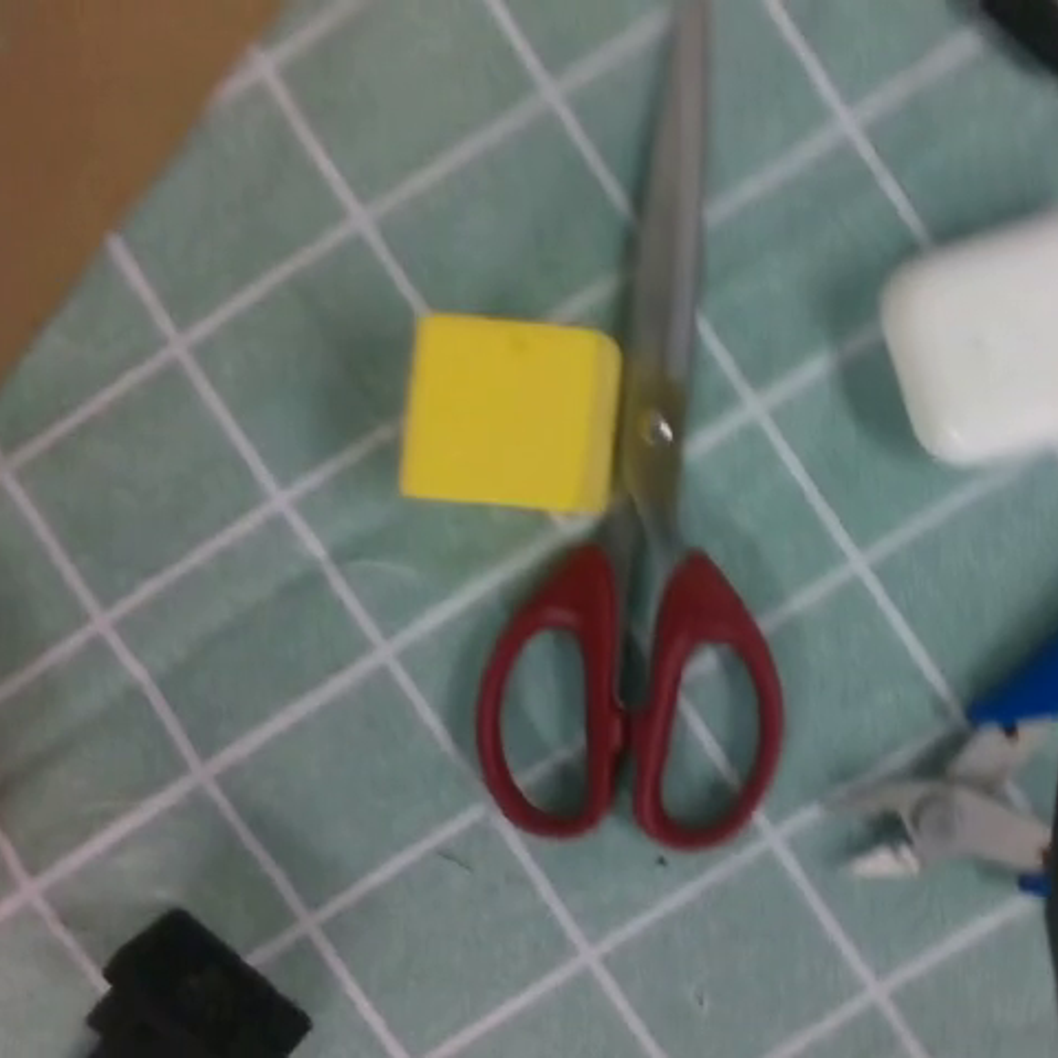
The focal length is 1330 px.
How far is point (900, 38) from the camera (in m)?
0.275
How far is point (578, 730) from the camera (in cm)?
28.6
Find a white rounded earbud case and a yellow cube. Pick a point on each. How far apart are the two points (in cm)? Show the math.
White rounded earbud case: pixel (1030, 333), depth ~ 25.4 cm
Yellow cube: pixel (512, 415), depth ~ 24.8 cm
Difference across the image ~ 9.9 cm
Depth difference = 25.4 - 24.8 = 0.6 cm
Total distance = sqrt(difference across the image**2 + depth difference**2) = sqrt(9.9**2 + 0.6**2) = 9.9 cm
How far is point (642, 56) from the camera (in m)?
0.279
